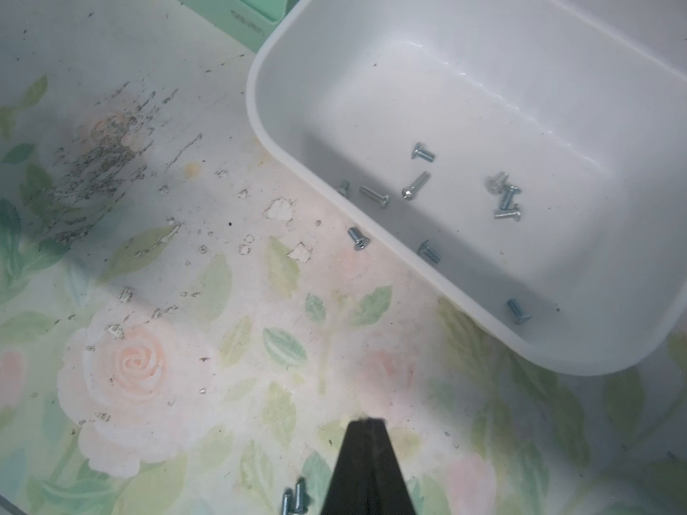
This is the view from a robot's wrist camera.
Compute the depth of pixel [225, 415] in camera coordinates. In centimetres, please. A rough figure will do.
About 20 cm
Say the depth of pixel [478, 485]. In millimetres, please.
About 177 mm
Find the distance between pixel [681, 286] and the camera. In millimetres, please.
About 129 mm
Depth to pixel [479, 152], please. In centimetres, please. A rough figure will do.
About 22 cm
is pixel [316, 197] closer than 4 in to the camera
No
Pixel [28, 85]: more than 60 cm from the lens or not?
No
